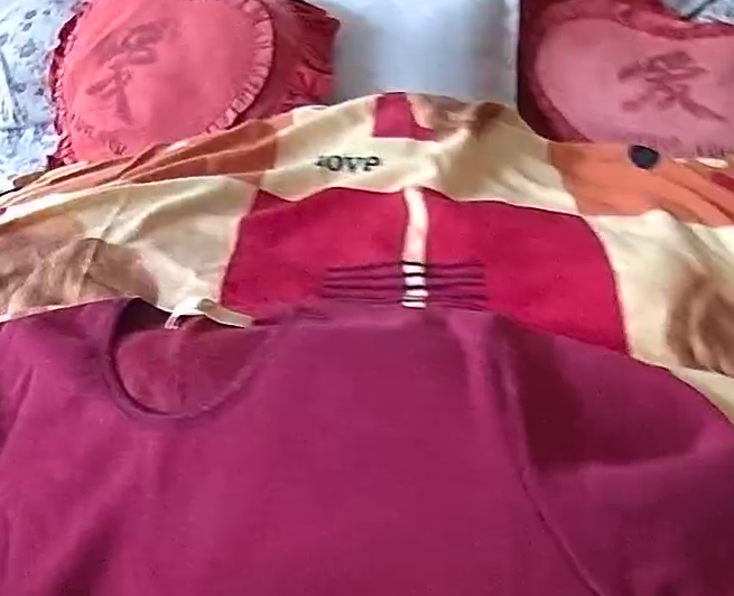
<question>What's the distance to the heart cushions located at (169, 66) from the camera position (cm)?</question>
<answer>75.5 cm</answer>
<question>Compute the depth of the surface at (458, 348) in camera coordinates. Use cm.</question>
<answer>30.9 cm</answer>
<question>In terms of distance to the camera, which is greater: the surface at (629, 450) or the surface at (517, 182)?</question>
<answer>the surface at (517, 182)</answer>
<question>Is the surface at (378, 56) set back farther from the camera than the surface at (591, 399)? Reply YES or NO.</question>
<answer>YES</answer>
